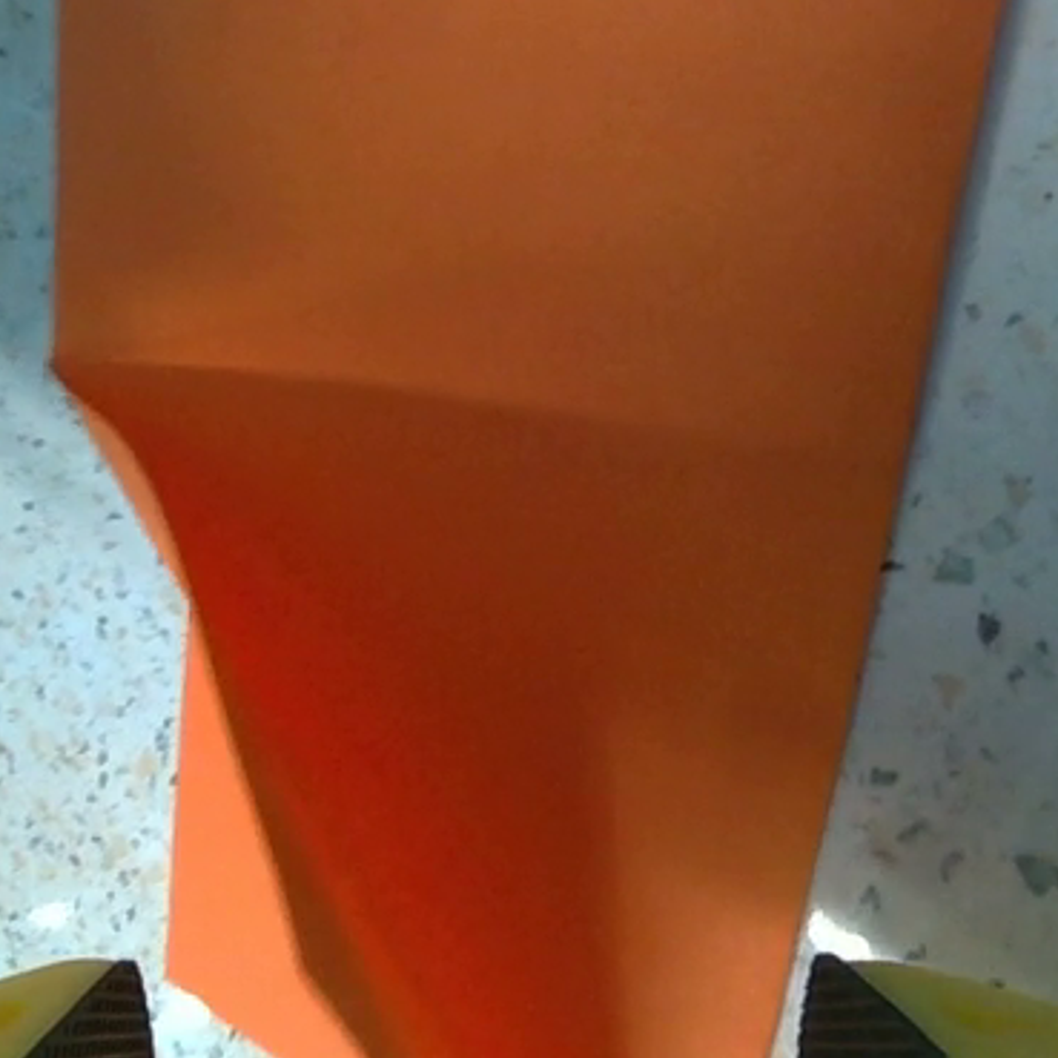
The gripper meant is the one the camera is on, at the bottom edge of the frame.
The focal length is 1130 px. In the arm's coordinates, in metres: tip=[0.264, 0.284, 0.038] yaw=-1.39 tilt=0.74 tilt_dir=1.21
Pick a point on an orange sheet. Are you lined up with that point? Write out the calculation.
Orange sheet: at (503, 236)
Going straight down, the gripper lands at: (650, 908)
Error right in the image ~ -0.017 m
Error up in the image ~ 0.070 m
Image right, in the arm's axes = (cos(yaw), sin(yaw)) = (cos(-1.39), sin(-1.39)) = (0.180, -0.984)
Image up, in the arm's axes = (-sin(yaw), cos(yaw)) = (0.984, 0.180)
Move = error right * image right + error up * image up = -0.017 * (0.180, -0.984) + 0.070 * (0.984, 0.180) = (0.066, 0.029) m
Target = tip + move = (0.264, 0.284) + (0.066, 0.029) = (0.330, 0.313) m
Distance to move = sqrt(0.066**2 + 0.029**2) = 0.072 m
Lined up (within 0.02 m)? 0.072 >= 0.02, so no
